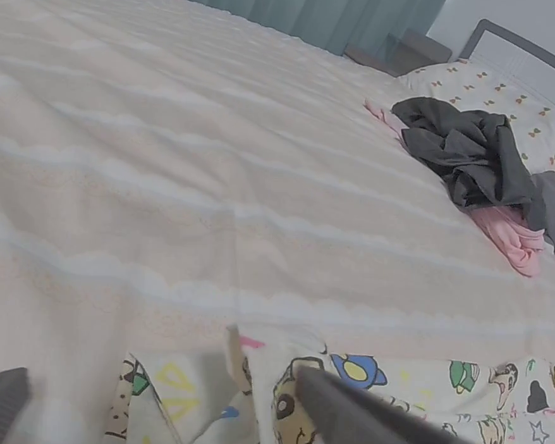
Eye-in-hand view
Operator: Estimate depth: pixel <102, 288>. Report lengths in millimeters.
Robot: 136
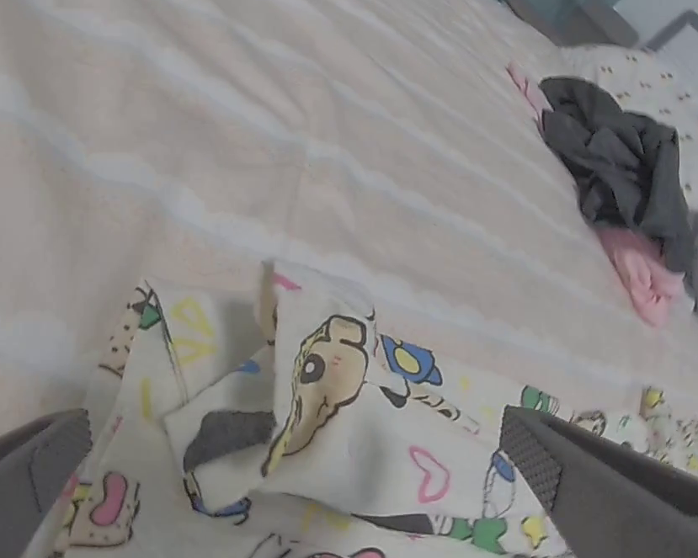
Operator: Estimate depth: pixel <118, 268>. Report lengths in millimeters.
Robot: 140
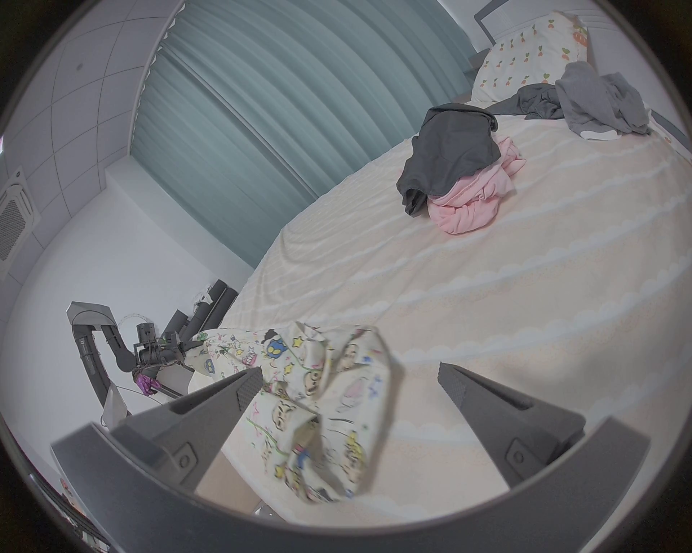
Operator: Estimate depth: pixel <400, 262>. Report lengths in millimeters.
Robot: 296
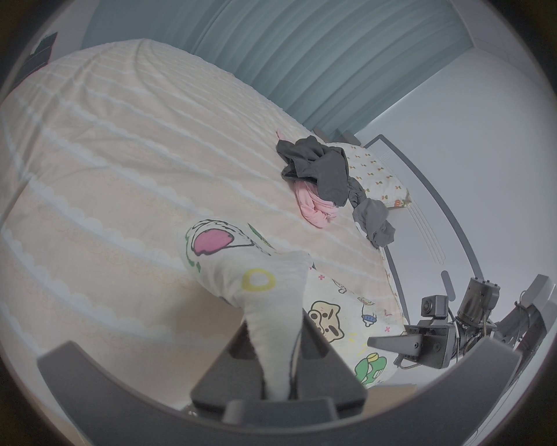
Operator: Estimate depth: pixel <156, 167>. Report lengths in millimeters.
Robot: 173
